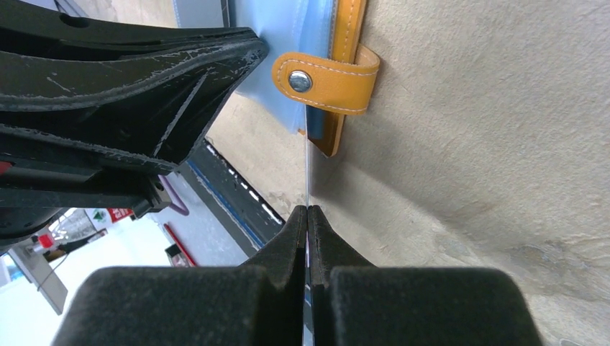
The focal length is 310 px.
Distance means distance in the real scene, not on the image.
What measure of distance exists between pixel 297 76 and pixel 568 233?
0.108 metres

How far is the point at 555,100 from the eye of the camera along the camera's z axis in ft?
0.289

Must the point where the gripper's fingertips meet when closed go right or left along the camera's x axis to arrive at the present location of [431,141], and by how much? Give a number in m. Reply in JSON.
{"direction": "right", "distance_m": 0.050}

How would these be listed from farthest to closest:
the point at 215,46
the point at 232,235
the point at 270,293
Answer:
the point at 232,235 → the point at 215,46 → the point at 270,293

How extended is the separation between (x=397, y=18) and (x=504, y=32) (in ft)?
0.120

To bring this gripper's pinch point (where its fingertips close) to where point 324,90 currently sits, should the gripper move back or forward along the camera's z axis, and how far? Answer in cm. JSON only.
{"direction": "back", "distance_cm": 2.7}

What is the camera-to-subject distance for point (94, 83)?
10.7 cm

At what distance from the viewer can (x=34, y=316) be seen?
6.691 feet

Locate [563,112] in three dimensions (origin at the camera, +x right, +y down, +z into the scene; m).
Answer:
(0.072, -0.019, 0.088)

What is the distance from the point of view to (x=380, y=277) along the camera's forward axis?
1.31 inches

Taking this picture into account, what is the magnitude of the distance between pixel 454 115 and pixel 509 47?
0.028 m

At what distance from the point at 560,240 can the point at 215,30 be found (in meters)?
0.164

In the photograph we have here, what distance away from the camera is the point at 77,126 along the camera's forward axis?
0.114 m

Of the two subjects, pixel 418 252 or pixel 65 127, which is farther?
pixel 418 252

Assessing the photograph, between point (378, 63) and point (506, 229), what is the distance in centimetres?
7.9

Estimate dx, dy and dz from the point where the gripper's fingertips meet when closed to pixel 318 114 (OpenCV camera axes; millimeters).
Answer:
(5, -46, 2)

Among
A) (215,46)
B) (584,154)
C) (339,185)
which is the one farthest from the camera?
(339,185)

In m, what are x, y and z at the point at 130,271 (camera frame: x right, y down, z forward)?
(-0.020, 0.010, 0.034)

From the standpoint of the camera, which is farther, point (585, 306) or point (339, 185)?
point (339, 185)

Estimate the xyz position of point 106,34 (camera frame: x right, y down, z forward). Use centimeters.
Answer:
(-8.1, -5.6, 12.1)

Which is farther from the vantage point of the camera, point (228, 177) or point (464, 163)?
point (228, 177)

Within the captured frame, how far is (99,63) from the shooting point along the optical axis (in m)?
0.112

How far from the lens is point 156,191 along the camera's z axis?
0.156 meters

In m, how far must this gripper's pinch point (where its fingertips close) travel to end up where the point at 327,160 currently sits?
0.042

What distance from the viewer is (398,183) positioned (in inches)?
5.82

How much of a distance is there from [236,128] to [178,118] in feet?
0.337

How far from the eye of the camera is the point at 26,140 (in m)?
0.098
